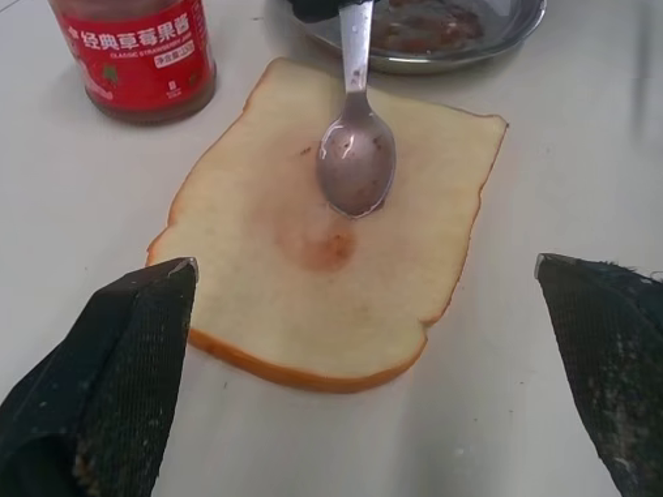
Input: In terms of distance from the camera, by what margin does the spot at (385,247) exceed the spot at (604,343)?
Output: 3.9 in
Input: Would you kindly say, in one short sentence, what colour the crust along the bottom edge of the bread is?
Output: The crust is golden brown.
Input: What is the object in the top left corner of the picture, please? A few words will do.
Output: A jar of strawberry jam
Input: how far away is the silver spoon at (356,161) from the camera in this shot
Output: 7.0 in
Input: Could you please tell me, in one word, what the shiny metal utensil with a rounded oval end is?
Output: Spoon
